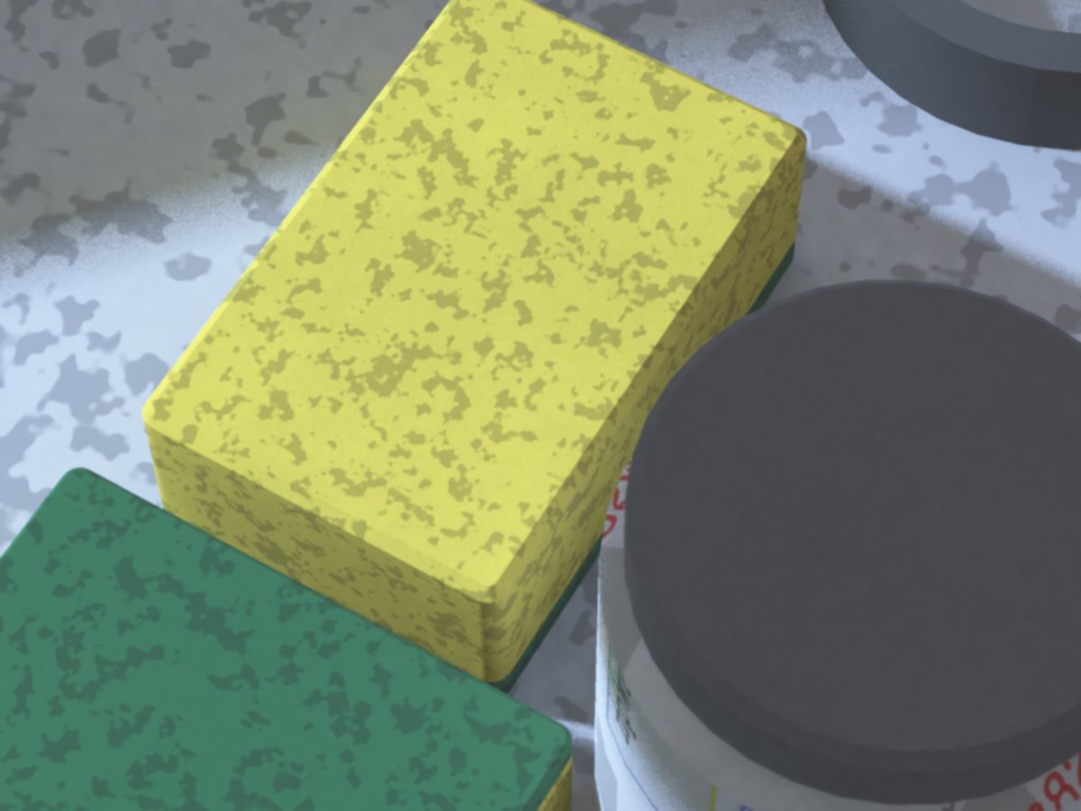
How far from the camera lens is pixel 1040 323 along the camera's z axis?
0.447 metres

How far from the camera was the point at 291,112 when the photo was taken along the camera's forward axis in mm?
603

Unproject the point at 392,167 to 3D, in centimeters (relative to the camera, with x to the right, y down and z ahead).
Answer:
(-2.5, -4.1, 54.9)

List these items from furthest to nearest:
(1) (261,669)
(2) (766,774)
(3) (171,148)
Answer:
1. (3) (171,148)
2. (1) (261,669)
3. (2) (766,774)

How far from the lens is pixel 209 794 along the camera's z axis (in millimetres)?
493

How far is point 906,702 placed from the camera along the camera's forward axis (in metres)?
0.417

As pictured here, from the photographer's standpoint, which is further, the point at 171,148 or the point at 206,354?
the point at 171,148

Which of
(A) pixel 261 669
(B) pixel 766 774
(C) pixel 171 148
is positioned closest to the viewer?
(B) pixel 766 774

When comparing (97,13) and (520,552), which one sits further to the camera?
(97,13)

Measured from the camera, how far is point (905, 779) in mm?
417

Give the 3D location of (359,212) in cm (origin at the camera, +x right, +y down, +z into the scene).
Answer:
(-3.1, -3.3, 54.5)

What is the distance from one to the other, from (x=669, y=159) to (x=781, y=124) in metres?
0.021

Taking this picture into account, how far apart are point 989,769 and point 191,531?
15.4cm

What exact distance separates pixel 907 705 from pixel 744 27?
0.226 m

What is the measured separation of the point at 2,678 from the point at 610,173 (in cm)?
13.5

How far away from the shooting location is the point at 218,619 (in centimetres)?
50.8

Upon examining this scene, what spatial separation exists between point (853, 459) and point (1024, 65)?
16.5 centimetres

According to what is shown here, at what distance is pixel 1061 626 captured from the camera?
42.3 cm

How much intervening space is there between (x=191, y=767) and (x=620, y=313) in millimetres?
106

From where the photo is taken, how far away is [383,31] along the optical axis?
613 mm

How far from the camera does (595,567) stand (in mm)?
554

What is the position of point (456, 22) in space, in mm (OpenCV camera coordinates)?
(-15, -67, 565)
